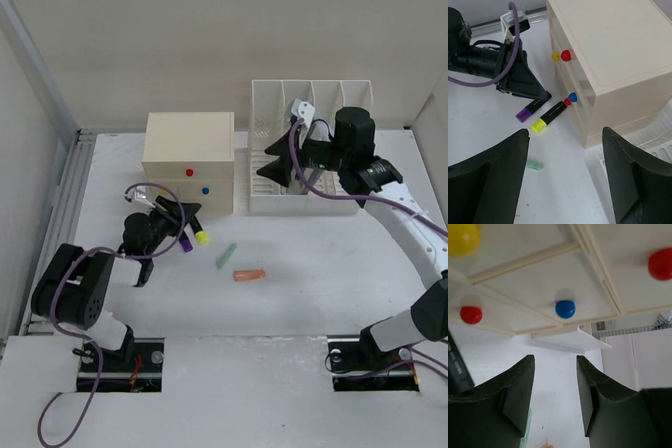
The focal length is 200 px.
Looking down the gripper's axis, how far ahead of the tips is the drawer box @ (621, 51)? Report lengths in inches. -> 6.3 in
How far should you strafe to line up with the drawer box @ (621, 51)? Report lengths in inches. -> right 3.0 in
